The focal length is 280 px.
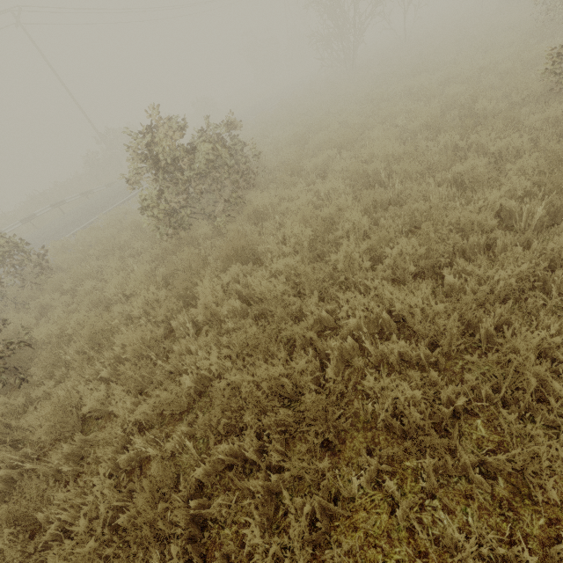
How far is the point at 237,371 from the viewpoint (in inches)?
128

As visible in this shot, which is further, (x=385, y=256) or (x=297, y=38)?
(x=297, y=38)

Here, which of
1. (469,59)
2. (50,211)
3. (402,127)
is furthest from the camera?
(50,211)

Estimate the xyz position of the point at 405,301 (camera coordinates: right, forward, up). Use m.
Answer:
(1.36, 3.11, -0.22)

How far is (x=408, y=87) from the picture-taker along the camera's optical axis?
1077 cm

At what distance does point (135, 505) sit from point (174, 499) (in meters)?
0.49

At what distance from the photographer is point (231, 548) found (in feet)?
7.13

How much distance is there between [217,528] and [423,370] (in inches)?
96.0

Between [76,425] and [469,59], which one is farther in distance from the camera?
[469,59]

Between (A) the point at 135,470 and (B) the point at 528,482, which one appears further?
(A) the point at 135,470

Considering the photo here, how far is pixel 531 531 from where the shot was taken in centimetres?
187

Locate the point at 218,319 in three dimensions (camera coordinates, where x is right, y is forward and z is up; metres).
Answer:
(-0.98, 4.39, -0.60)

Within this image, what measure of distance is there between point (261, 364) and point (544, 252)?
10.8ft

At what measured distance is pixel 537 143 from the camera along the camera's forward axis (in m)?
4.76

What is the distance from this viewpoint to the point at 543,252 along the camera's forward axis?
320cm

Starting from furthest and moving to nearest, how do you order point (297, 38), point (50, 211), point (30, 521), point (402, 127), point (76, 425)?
point (297, 38)
point (50, 211)
point (402, 127)
point (76, 425)
point (30, 521)

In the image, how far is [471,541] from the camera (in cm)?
168

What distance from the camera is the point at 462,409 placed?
2451 mm

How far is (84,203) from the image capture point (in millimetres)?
18344

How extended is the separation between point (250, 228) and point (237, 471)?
4.77m

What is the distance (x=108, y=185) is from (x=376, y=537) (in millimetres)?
25603

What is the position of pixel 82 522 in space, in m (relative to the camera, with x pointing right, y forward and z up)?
(-1.79, 2.53, -2.17)
